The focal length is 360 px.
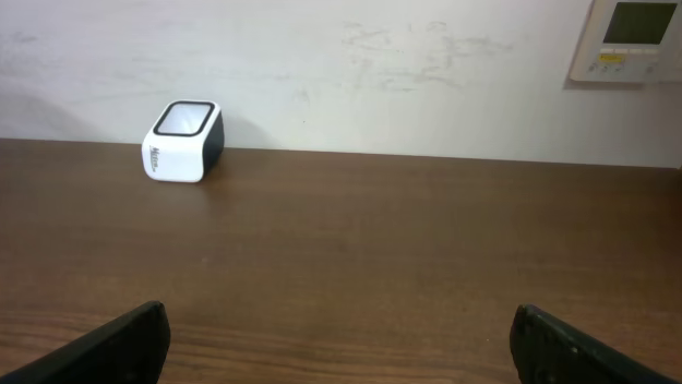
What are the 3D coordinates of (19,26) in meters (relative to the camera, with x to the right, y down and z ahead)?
(-0.522, -0.268, 0.566)

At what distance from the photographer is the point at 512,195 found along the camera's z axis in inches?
20.33

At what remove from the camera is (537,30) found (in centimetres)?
55.5

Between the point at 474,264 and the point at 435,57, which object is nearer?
the point at 474,264

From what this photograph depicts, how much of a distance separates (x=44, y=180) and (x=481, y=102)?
2.286 feet

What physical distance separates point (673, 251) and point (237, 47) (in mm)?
660

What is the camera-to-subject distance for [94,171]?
535 mm

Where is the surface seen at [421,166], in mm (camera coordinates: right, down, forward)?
(134, -43, 590)

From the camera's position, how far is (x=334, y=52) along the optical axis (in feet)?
1.892

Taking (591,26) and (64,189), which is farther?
(591,26)

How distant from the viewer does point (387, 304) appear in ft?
1.059

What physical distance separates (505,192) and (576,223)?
3.90 inches

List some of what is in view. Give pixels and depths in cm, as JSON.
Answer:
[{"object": "wall panel", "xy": [631, 38], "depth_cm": 55.6}]

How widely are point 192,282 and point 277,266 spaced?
0.082 metres

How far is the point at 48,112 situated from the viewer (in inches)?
24.76

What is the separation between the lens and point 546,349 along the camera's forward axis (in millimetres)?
80

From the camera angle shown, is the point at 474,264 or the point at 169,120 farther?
the point at 169,120

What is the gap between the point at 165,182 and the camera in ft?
1.686
